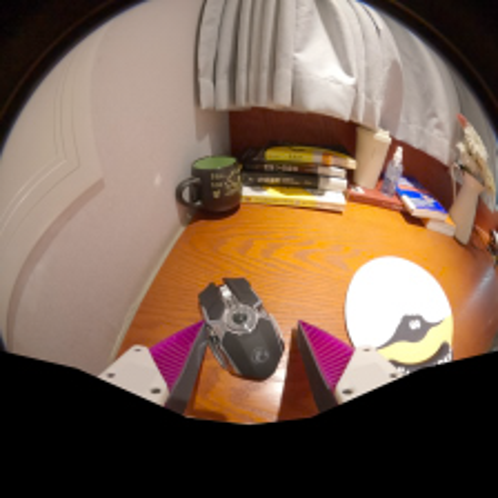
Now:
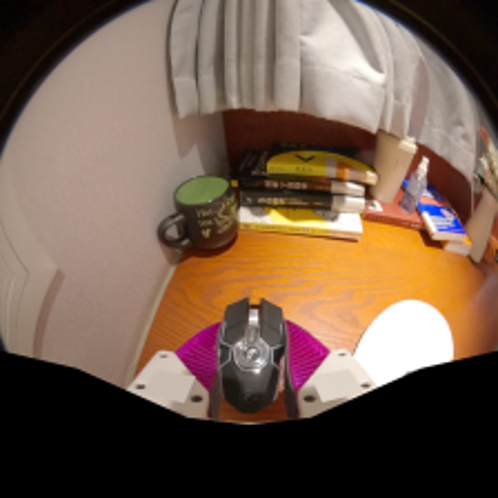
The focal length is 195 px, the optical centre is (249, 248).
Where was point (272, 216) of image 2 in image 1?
[269, 191]
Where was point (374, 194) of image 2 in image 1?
[357, 181]
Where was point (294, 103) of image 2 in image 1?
[287, 101]
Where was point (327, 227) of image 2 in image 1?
[315, 200]
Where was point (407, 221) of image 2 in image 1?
[388, 201]
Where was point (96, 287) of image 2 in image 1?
[125, 210]
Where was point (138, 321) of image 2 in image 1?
[150, 261]
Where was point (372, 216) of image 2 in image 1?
[355, 196]
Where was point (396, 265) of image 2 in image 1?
[378, 232]
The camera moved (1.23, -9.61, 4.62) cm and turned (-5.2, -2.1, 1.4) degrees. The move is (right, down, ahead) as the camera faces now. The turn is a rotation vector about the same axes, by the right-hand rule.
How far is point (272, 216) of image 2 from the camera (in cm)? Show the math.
In image 1: (269, 191)
Lens distortion: small
Without the rotation = (269, 191) rotated by (5.2, 2.1, -1.4) degrees = (275, 170)
Disparity in y = 170 - 216 = -46 px
Pixels from centre = 170 - 248 = -78 px
Depth = (focal length * move down - pixels from centre * move ahead) / disparity = (195 * (-9.61) - (-78) * 4.62) / (-46) = (-1873.95 - (-360.36)) / (-46) = -1513.59 / (-46) = 32.9 cm
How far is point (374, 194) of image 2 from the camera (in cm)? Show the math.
In image 1: (357, 181)
Lens distortion: too large to triangulate
Depth by eye: about 34.6 cm
